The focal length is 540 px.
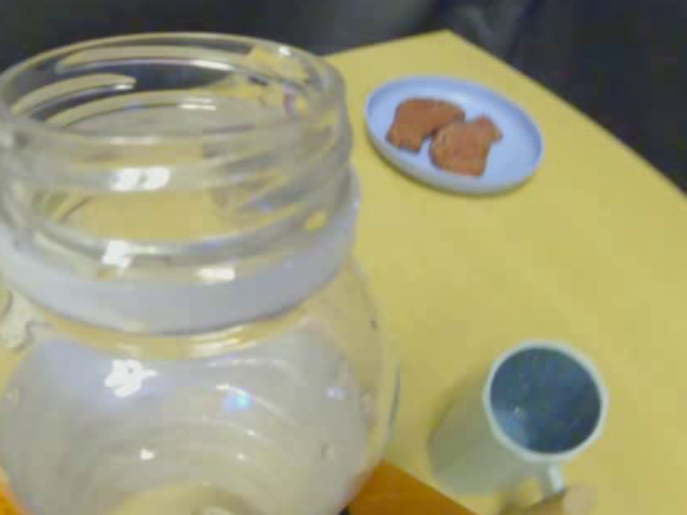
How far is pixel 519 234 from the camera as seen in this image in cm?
50.3

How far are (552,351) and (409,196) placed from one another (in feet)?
0.879

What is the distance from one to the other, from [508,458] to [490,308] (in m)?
0.200

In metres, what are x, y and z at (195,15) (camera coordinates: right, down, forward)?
(-0.178, -0.369, 0.628)

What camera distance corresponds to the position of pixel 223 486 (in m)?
0.073

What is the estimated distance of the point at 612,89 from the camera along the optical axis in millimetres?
974

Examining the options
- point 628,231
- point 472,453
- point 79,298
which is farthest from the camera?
point 628,231

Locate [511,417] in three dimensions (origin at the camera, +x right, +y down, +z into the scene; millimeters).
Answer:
(120, 121, 342)

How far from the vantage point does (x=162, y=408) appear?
0.070 metres

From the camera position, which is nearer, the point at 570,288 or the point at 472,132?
the point at 570,288

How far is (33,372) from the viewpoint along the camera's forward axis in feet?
0.223

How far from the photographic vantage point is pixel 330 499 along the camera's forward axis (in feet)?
0.272

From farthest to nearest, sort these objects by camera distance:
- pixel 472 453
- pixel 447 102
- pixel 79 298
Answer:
1. pixel 447 102
2. pixel 472 453
3. pixel 79 298

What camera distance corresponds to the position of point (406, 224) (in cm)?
49.8

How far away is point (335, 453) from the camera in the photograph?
8.3 cm

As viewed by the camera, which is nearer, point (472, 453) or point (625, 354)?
point (472, 453)

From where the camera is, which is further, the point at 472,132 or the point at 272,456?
the point at 472,132

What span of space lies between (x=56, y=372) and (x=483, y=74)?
0.762 m

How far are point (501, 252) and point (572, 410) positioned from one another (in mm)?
218

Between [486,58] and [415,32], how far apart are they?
0.472 feet

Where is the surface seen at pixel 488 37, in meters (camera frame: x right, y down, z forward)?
(0.295, -0.451, 0.904)

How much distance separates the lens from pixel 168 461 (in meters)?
0.071

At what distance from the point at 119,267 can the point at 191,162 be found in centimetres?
1.7
